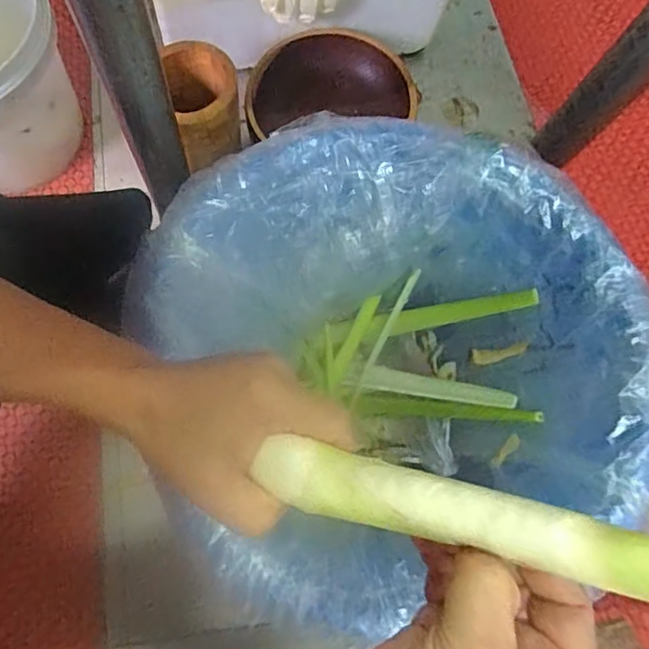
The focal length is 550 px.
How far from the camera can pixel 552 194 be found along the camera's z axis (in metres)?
0.460

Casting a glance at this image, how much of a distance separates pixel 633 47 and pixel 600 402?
287 mm

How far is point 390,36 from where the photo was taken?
2.058 feet

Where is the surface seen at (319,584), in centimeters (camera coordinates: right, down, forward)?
(-0.6, 16.6, 38.2)

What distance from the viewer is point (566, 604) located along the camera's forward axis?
255mm

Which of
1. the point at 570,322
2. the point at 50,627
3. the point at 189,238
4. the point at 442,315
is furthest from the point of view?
the point at 50,627

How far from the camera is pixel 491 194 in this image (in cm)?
46.7

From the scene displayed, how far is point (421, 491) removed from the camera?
0.785ft

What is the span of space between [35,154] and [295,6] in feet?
1.439

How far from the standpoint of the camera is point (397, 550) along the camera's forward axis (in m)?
0.401

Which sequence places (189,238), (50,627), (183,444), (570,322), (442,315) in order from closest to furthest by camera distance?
(183,444), (189,238), (570,322), (442,315), (50,627)

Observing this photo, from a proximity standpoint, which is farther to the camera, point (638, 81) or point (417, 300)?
point (417, 300)

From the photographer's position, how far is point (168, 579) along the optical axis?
685mm

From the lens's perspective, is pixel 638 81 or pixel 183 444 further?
pixel 638 81

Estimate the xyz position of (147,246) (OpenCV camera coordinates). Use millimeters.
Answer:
(-143, -63, 423)

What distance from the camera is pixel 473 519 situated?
0.230 meters

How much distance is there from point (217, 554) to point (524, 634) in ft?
0.633

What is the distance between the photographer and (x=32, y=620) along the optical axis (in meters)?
0.663

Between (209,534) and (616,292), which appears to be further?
(616,292)

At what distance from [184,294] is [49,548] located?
46.6cm

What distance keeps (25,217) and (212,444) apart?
29.0 cm

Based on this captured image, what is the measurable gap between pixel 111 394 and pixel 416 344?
44.1 cm

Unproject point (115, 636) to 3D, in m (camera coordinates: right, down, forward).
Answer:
(-0.251, 0.366, 0.668)
